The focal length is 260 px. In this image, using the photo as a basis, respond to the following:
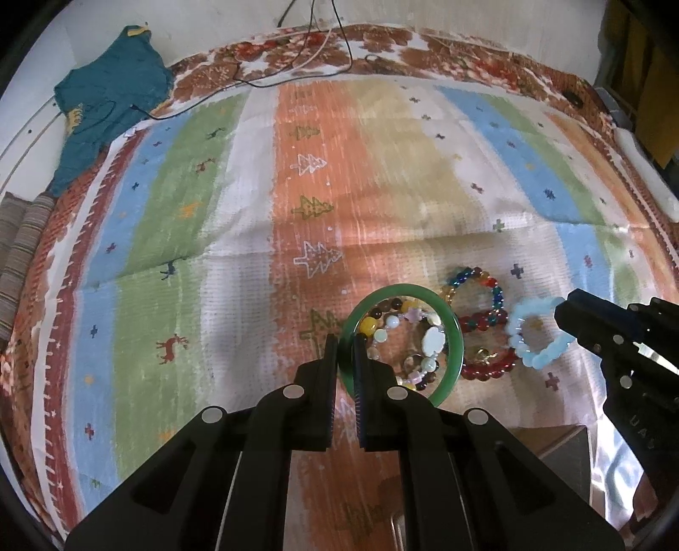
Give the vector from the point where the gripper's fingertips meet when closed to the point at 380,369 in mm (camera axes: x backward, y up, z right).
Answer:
(36, 0, 14)

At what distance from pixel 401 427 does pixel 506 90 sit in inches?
31.61

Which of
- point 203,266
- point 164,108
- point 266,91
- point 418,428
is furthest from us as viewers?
point 164,108

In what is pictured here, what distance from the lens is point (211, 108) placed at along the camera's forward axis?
1.211 ft

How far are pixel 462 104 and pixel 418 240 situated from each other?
0.368m

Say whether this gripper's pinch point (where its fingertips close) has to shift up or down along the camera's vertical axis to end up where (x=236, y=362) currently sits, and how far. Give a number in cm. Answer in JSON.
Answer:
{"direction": "down", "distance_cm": 2.9}

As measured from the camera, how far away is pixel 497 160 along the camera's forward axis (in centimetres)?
29.7

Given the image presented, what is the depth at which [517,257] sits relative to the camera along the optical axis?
224mm

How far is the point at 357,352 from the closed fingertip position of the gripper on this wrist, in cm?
2.6

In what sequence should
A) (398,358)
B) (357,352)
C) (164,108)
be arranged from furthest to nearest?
1. (164,108)
2. (398,358)
3. (357,352)

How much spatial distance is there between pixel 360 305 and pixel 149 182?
36.4 cm

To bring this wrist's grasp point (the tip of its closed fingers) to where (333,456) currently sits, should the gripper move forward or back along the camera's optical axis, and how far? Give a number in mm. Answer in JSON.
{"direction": "forward", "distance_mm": 20}

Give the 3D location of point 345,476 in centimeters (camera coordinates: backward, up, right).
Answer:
(-14.3, -13.7, 0.1)

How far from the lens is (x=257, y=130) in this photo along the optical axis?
0.317 meters

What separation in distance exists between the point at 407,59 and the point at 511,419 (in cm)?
73.5

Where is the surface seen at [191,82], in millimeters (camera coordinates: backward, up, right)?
(-434, 504, -391)

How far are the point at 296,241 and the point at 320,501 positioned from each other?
0.214 m

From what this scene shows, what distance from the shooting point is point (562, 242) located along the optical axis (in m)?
0.230

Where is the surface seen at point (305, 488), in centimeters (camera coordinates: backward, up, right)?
(-13.6, -14.4, -2.7)

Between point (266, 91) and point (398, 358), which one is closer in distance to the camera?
point (398, 358)

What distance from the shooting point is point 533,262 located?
22.1 centimetres

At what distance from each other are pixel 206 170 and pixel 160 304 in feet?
0.606

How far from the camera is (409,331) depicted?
0.198 metres

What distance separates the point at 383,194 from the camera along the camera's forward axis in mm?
259

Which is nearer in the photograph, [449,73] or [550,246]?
[550,246]

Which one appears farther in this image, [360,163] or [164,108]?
[164,108]

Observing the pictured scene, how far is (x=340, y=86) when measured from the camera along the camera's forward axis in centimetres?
38.4
